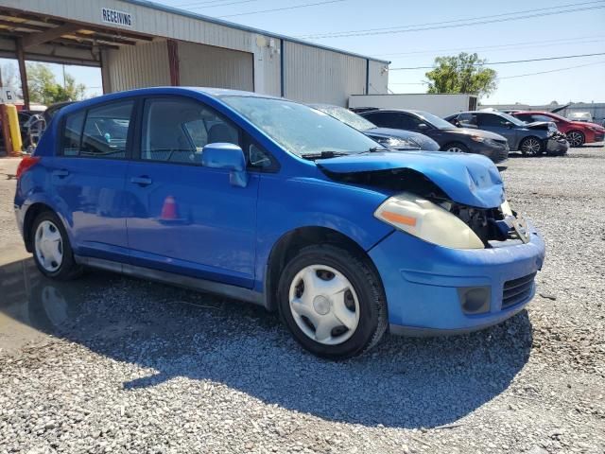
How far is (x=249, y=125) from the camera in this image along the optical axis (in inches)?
129

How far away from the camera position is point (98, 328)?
352 centimetres

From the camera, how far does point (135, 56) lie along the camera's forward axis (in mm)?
22344

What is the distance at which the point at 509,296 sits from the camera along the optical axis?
2863 mm

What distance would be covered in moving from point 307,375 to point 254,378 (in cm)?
31

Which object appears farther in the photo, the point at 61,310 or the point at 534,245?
the point at 61,310

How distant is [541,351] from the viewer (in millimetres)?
3092

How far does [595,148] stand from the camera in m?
20.2

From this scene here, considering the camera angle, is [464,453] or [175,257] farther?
[175,257]

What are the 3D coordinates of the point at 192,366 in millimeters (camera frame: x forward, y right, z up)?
(2941, -664, -840)

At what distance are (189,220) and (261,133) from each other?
2.60 ft

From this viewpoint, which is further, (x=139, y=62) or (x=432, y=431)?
(x=139, y=62)

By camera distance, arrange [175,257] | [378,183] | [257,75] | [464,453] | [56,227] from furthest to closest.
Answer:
[257,75] → [56,227] → [175,257] → [378,183] → [464,453]

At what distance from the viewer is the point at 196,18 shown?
54.0ft

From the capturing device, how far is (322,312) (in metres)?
2.95

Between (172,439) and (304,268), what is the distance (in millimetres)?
1189

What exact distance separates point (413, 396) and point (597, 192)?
806cm

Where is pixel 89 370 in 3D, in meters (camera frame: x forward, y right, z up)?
(2.93, -1.28, -0.86)

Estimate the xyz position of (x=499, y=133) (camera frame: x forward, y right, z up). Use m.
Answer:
(16.16, 6.53, 3.08)

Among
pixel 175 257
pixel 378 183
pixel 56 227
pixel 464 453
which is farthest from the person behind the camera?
pixel 56 227

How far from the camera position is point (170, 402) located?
8.44ft

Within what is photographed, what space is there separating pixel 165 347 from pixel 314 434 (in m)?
1.31

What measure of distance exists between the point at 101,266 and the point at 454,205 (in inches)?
113
